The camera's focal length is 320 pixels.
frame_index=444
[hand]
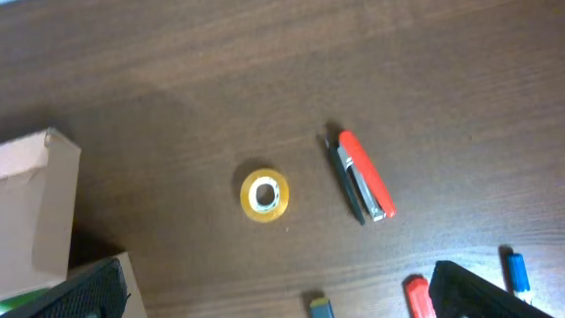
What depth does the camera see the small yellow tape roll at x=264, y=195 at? 36.3 cm.
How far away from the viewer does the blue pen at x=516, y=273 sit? 33.7 cm.
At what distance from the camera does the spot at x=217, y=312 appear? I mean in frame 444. 36.7 cm.
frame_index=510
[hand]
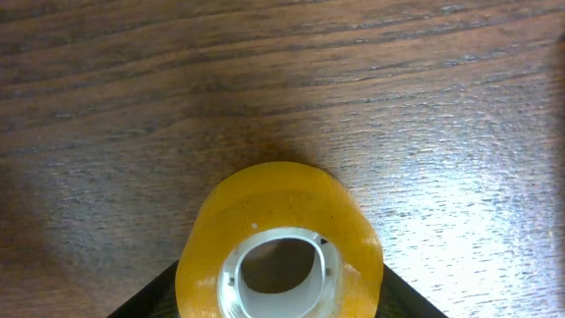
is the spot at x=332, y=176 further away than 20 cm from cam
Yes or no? No.
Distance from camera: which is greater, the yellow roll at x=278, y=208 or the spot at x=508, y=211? The spot at x=508, y=211.
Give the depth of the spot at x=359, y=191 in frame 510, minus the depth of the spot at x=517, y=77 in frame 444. -25.5 cm.
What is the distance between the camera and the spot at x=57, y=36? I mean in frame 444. 38.0 cm.
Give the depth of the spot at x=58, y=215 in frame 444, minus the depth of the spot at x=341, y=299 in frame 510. 21.5 cm.
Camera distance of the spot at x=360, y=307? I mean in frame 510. 7.9 cm.
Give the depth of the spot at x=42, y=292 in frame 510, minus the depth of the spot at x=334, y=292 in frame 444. -26.1 cm.
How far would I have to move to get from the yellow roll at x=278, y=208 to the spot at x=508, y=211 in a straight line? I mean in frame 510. 7.5 cm.
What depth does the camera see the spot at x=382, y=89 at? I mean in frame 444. 35.6 cm.
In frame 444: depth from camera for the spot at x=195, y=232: 36.9 cm.
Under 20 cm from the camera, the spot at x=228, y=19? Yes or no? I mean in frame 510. Yes.
